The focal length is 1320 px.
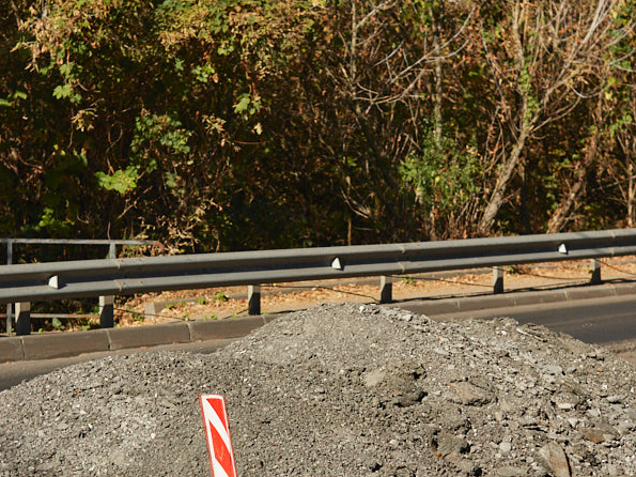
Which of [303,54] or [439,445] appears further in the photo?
[303,54]

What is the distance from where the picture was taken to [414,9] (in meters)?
21.2

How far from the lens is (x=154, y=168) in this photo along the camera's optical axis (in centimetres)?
1822

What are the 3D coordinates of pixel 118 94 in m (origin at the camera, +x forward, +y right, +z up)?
(17.70, -2.65, 1.90)

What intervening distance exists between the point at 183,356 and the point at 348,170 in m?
13.9

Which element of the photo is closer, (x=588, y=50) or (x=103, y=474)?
(x=103, y=474)

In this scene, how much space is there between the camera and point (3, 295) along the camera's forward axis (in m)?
13.2

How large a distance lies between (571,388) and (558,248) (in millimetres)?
11044

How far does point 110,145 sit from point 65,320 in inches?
100

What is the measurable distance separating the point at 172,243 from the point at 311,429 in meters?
11.8

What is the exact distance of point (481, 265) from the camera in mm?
18078

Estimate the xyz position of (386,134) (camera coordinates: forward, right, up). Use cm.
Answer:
(2156, 112, 169)

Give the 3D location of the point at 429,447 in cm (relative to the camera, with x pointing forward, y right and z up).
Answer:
(726, 62, -116)

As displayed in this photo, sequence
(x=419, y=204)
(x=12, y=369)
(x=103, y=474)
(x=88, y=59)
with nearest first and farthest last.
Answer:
(x=103, y=474), (x=12, y=369), (x=88, y=59), (x=419, y=204)

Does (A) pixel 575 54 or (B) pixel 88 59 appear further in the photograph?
(A) pixel 575 54

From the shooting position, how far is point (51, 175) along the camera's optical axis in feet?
59.5

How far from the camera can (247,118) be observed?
1819 cm

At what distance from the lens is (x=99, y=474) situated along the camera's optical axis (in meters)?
6.67

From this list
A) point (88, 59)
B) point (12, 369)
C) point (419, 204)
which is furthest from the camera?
point (419, 204)

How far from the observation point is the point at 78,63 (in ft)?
54.3

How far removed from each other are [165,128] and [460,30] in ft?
18.4

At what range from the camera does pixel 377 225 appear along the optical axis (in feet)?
71.3

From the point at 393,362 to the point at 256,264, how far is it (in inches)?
291
